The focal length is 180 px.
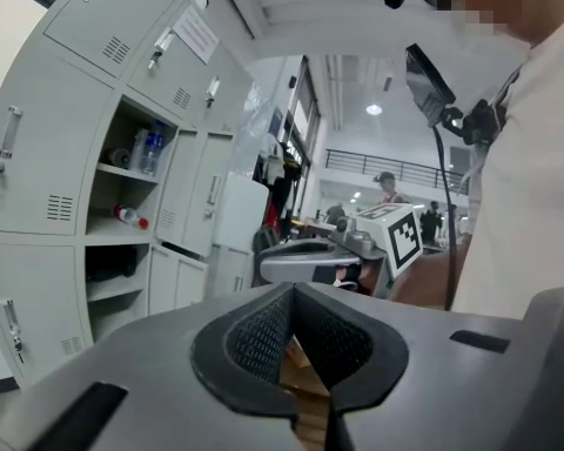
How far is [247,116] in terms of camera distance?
115.6 centimetres

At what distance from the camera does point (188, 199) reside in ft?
1.875

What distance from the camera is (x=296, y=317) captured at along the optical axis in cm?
10.8

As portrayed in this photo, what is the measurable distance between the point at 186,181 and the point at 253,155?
88.7 centimetres

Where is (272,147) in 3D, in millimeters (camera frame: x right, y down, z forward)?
(-101, -758, 1619)

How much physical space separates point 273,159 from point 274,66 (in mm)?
1315

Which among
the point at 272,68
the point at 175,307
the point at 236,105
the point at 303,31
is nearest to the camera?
the point at 175,307

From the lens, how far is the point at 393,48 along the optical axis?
0.863m

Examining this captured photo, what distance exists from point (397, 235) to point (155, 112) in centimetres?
72.6

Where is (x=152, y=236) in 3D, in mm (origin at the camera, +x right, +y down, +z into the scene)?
(-486, 56, 595)

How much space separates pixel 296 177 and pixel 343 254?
1.893 m

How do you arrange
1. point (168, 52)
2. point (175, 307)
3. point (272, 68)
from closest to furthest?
point (168, 52) < point (175, 307) < point (272, 68)

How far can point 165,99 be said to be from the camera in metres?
0.459

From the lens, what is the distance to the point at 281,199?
189.5 cm

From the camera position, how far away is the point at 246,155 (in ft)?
4.184

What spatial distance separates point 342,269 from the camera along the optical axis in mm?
176

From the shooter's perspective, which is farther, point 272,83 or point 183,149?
point 272,83

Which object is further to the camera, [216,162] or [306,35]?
[306,35]

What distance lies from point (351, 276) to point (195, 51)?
88.2 cm

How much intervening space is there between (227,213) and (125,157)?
22.03 inches

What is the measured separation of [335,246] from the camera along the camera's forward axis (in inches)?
8.33

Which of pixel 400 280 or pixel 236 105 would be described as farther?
pixel 236 105

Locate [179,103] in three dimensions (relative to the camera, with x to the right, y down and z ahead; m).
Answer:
(-0.391, -0.437, 0.515)
